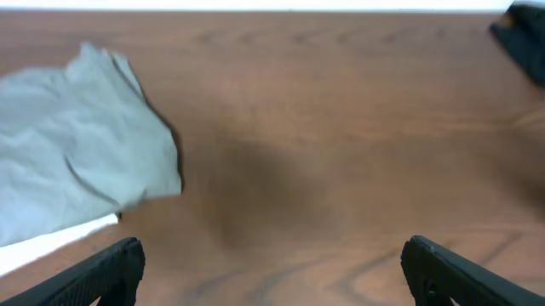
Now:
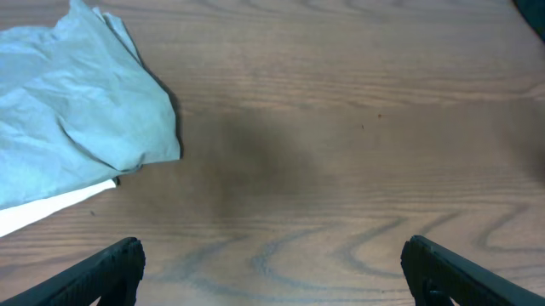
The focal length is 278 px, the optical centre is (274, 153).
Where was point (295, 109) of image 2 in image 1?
[291, 142]
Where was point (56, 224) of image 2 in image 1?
[57, 260]
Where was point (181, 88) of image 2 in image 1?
[183, 124]
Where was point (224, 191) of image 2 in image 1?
[223, 224]
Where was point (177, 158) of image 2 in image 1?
[178, 193]
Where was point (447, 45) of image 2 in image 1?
[434, 78]
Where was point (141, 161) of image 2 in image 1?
[143, 196]
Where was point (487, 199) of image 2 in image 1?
[481, 227]
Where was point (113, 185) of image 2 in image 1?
[116, 220]
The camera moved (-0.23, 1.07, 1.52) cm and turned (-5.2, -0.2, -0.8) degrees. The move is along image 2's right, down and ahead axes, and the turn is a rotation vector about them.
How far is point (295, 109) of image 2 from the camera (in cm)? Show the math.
In image 1: (291, 142)
Lens distortion: small
With the camera's turn undone = (291, 142) rotated by (5.2, 0.2, 0.8) degrees = (292, 117)
Disparity in y = 117 - 109 = 8 px, too small to triangulate
Depth by eye ~ 43.1 cm
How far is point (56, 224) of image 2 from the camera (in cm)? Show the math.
In image 1: (57, 260)
Lens distortion: small
With the camera's turn undone = (57, 260) rotated by (5.2, 0.2, 0.8) degrees = (64, 229)
Disparity in x = 64 - 56 = 8 px, too small to triangulate
Depth by eye ~ 33.4 cm
